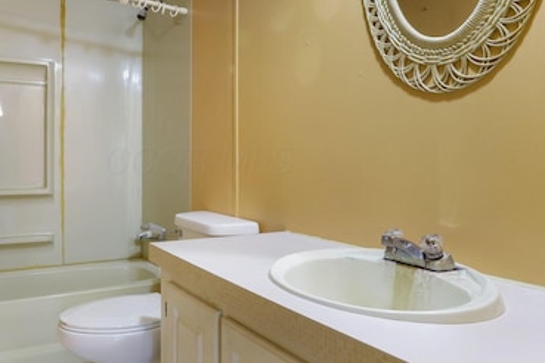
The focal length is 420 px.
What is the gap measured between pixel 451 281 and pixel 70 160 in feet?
7.70

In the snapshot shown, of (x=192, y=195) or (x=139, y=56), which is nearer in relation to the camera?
(x=192, y=195)

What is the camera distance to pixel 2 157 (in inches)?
91.3

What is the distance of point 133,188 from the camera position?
112 inches

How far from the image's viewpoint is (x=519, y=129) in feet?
3.34

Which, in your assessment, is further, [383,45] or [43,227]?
[43,227]

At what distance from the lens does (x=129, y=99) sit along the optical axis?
2.78m

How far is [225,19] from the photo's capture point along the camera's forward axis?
1.90m

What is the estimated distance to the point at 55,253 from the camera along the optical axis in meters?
2.53

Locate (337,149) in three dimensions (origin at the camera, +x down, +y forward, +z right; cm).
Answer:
(-10, 141, 20)

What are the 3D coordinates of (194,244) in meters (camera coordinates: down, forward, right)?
(0.19, 1.30, -0.25)

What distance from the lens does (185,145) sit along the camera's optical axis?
2.28 meters

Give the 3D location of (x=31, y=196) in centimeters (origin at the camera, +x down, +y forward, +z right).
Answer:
(10, 243, -150)

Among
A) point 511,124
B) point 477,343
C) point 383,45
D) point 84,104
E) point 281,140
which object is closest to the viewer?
point 477,343

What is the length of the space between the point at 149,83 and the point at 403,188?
1.98 meters

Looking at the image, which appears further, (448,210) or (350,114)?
(350,114)

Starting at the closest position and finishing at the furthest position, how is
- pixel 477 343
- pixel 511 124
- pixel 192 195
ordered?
pixel 477 343 → pixel 511 124 → pixel 192 195

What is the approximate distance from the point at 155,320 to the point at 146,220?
1202 millimetres

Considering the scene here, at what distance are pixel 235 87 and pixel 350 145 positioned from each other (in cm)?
69

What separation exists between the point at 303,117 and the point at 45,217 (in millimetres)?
1867

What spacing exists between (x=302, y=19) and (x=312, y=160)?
50 centimetres

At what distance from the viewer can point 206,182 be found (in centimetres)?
208

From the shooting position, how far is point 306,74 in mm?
1511
